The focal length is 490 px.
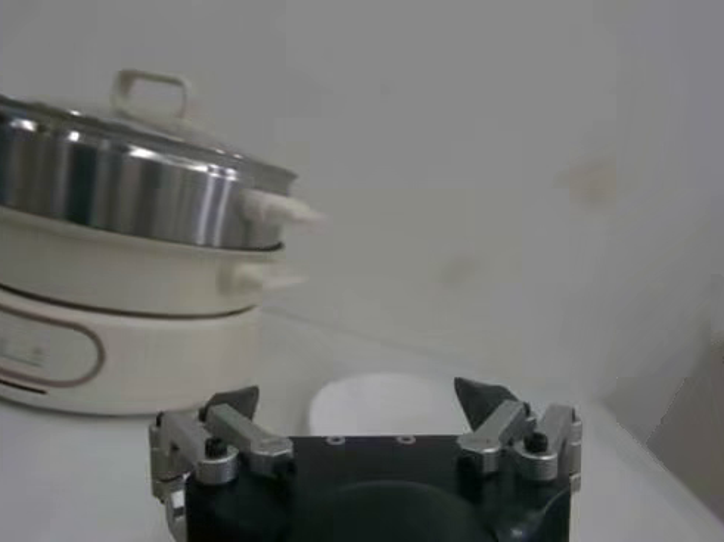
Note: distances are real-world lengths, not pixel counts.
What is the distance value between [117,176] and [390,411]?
0.337m

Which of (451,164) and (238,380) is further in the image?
(451,164)

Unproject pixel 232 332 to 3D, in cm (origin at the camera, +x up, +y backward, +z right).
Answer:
(-5.4, -42.3, -11.5)

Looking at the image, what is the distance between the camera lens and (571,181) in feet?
2.501

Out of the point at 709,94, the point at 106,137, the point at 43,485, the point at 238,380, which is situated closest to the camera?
the point at 43,485

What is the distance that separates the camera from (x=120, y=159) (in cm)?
32.3

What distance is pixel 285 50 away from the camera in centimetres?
75.9

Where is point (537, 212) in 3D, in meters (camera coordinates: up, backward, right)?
(0.090, -0.770, 0.272)

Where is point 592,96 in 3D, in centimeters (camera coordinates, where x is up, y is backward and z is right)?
(26.1, -74.6, 34.3)

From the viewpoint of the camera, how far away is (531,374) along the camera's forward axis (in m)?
0.800

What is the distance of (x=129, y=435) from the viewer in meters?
0.361

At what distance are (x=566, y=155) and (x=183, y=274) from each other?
62.1 cm

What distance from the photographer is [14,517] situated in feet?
0.847

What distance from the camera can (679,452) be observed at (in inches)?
31.32

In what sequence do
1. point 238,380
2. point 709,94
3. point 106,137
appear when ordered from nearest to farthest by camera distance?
point 106,137 < point 238,380 < point 709,94

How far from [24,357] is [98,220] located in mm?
120

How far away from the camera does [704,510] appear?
0.490 meters

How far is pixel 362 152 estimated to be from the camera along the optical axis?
2.534ft

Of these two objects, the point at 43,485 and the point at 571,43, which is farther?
the point at 571,43

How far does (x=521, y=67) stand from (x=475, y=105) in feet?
0.280

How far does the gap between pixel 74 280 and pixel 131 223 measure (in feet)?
0.195

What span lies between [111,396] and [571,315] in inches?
26.58
